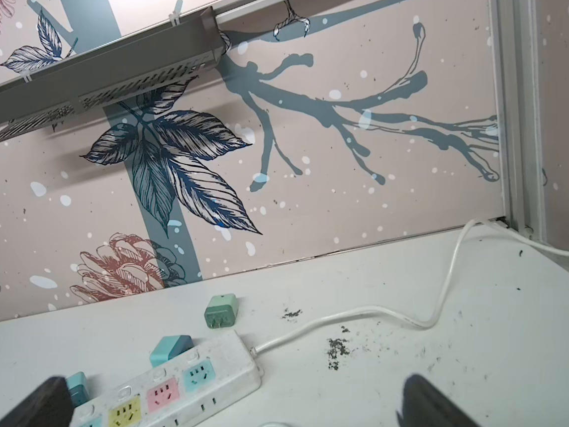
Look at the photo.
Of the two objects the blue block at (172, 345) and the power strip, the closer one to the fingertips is the power strip.
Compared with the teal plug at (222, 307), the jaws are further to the right in the image.
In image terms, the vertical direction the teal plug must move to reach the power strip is down.
